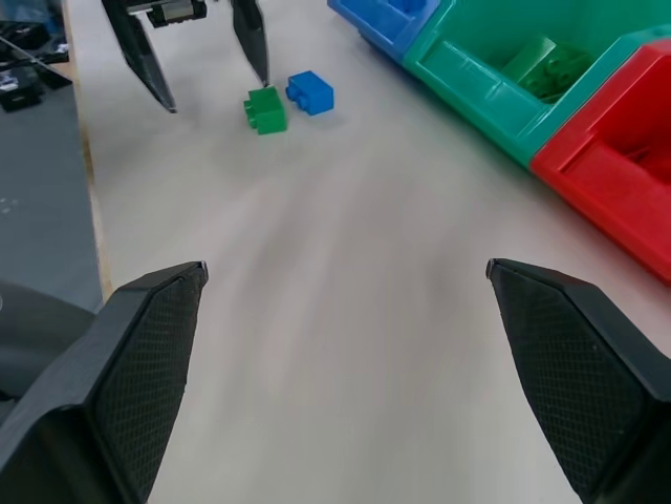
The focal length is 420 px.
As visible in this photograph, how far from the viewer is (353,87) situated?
0.30 metres

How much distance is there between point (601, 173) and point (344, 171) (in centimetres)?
12.7

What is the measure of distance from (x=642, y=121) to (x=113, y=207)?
0.27 metres

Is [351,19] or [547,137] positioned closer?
[547,137]

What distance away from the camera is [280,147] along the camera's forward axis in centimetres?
25.5

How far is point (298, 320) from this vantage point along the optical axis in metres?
0.18

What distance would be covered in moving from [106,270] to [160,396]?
5.50 inches

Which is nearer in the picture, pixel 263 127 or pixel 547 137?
pixel 547 137

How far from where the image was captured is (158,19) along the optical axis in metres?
0.25

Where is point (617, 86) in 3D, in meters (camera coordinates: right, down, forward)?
(0.128, -0.071, 0.183)

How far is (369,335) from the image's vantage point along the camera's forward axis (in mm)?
171

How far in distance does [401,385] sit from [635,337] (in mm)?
101

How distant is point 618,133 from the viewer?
0.20 m

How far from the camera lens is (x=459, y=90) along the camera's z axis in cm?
23.9

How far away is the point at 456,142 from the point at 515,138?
0.05 metres

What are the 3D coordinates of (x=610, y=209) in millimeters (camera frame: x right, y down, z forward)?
(123, -17, 180)

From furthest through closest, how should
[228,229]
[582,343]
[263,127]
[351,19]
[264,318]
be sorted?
[351,19] → [263,127] → [228,229] → [264,318] → [582,343]

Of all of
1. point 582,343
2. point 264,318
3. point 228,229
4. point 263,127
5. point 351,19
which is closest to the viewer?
point 582,343

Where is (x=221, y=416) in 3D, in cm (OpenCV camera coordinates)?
(-3.9, 6.1, 14.9)

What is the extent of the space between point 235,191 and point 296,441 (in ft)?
0.45

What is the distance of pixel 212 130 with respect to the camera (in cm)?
26.7

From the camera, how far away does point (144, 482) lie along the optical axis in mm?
67

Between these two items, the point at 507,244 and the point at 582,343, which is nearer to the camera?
the point at 582,343
